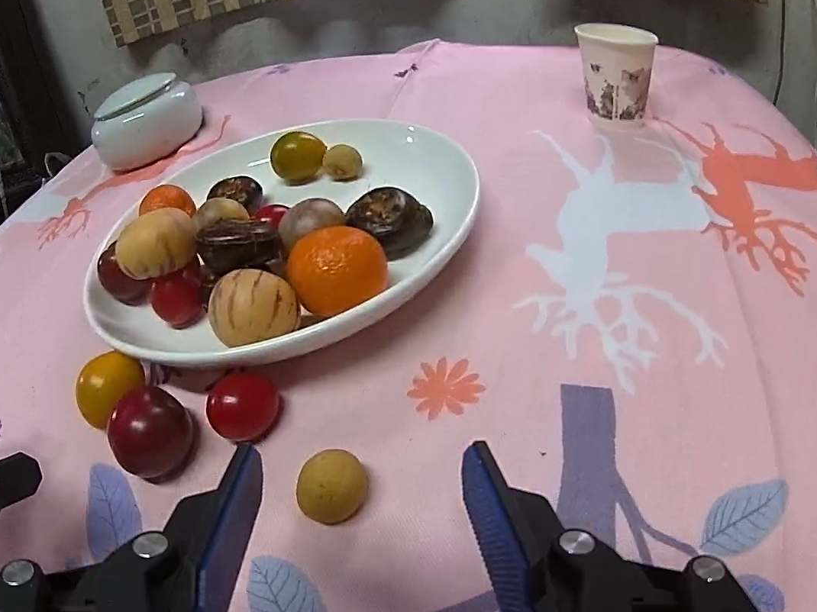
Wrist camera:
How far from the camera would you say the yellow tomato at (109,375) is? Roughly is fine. The depth is 20 cm.
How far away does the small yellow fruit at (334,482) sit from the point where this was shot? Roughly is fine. The depth is 16 cm.
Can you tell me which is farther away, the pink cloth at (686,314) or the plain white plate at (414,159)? That would be the plain white plate.
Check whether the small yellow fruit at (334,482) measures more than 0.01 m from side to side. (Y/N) Y.
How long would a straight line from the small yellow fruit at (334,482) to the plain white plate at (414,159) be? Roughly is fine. 24 cm or so.
